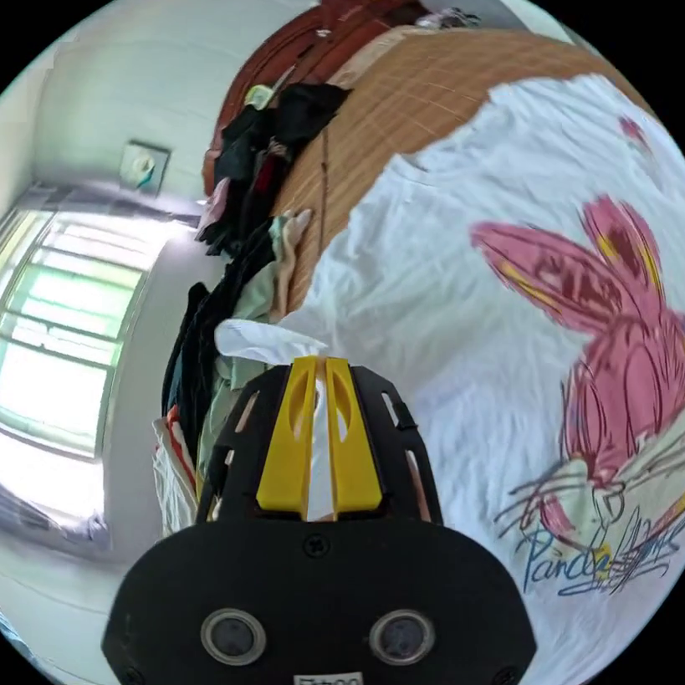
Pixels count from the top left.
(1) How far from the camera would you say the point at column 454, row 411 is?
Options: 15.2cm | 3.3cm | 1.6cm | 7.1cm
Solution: 15.2cm
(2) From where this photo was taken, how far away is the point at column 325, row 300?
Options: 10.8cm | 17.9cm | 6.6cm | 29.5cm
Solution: 29.5cm
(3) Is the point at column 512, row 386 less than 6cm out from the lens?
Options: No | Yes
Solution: No
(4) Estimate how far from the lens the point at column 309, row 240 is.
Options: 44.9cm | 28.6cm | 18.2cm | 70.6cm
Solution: 44.9cm
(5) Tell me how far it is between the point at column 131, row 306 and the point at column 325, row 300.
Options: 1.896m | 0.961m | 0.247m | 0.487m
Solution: 1.896m
